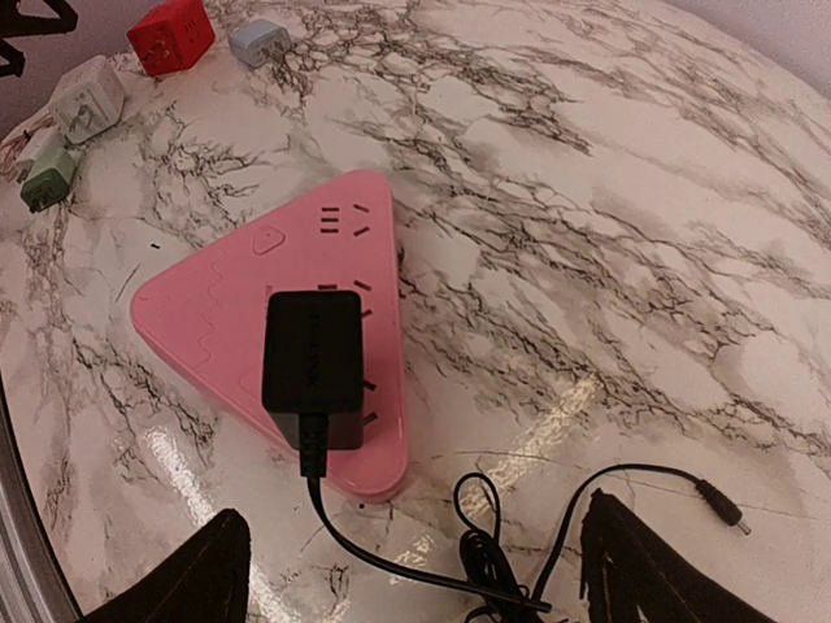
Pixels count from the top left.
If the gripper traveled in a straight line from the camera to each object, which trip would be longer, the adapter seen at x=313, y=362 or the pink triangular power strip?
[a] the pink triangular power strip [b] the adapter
[a]
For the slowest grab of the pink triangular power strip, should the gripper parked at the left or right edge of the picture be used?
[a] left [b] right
[b]
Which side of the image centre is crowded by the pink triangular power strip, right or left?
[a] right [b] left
[b]
